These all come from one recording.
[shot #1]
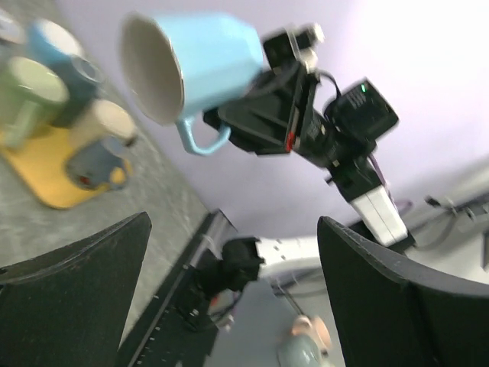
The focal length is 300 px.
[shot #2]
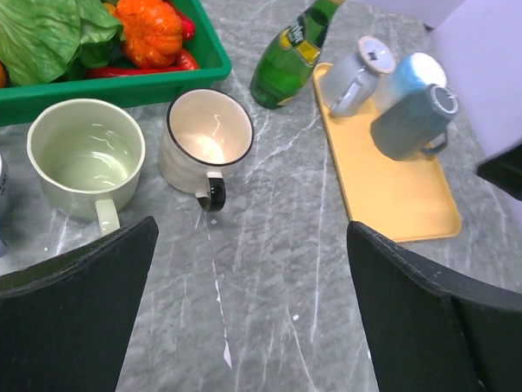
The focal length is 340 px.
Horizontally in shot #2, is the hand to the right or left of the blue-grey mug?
left
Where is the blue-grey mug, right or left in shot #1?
left
